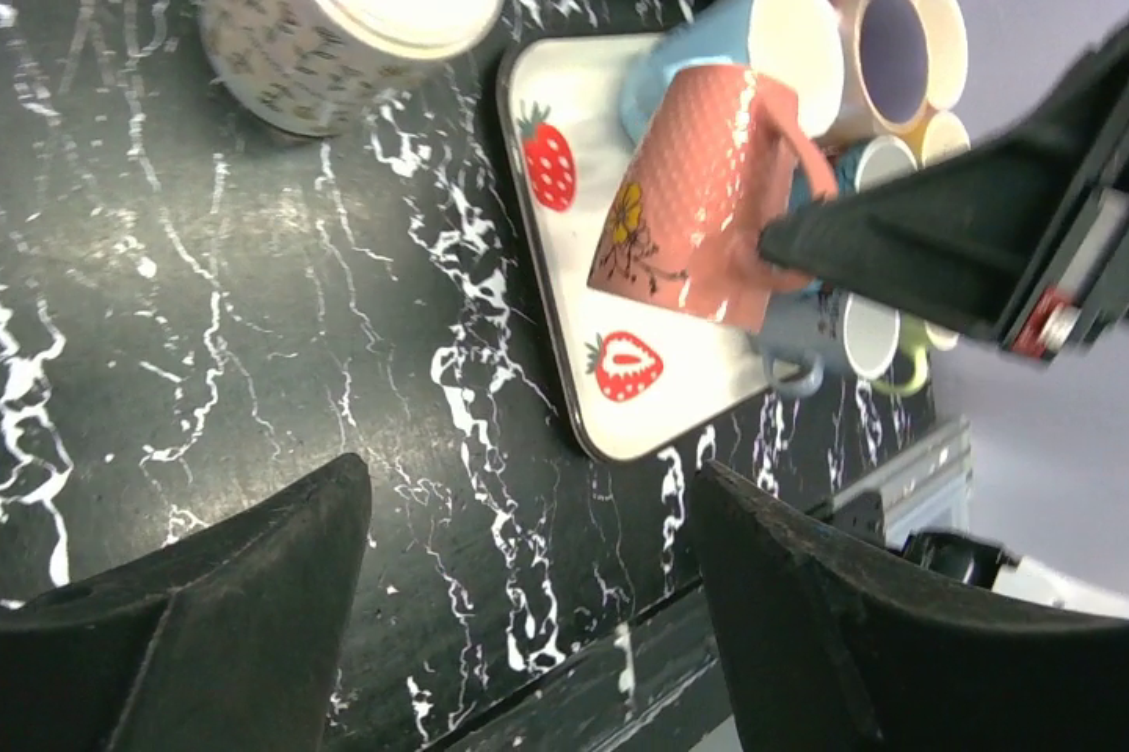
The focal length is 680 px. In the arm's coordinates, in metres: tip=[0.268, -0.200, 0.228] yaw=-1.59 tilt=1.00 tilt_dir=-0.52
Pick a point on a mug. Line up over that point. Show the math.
Mug: at (704, 187)
Where the gripper would land: (265, 402)
Offset right in the image ≈ 0.126 m
Offset up in the image ≈ 0.089 m
Image right, in the arm's axes = (cos(yaw), sin(yaw)) = (cos(-1.59), sin(-1.59)) = (-0.019, -1.000)
Image up, in the arm's axes = (-sin(yaw), cos(yaw)) = (1.000, -0.019)
Move = offset right * image right + offset up * image up = 0.126 * (-0.019, -1.000) + 0.089 * (1.000, -0.019) = (0.087, -0.128) m
Target = tip + move = (0.268, -0.200) + (0.087, -0.128) = (0.355, -0.328) m
Length of the move = sqrt(0.087^2 + (-0.128)^2) = 0.155 m
Lined up before moving (within 0.02 m)? 0.155 >= 0.02, so no
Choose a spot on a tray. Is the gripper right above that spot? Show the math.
Tray: at (659, 368)
Where the gripper would land: (265, 402)
Offset right in the image ≈ 0.256 m
Offset up in the image ≈ 0.013 m
Image right, in the arm's axes = (cos(yaw), sin(yaw)) = (cos(-1.59), sin(-1.59)) = (-0.019, -1.000)
Image up, in the arm's axes = (-sin(yaw), cos(yaw)) = (1.000, -0.019)
Move = offset right * image right + offset up * image up = 0.256 * (-0.019, -1.000) + 0.013 * (1.000, -0.019) = (0.008, -0.256) m
Target = tip + move = (0.268, -0.200) + (0.008, -0.256) = (0.276, -0.456) m
Length of the move = sqrt(0.008^2 + (-0.256)^2) = 0.256 m
Lined up (within 0.02 m)? 0.256 >= 0.02, so no
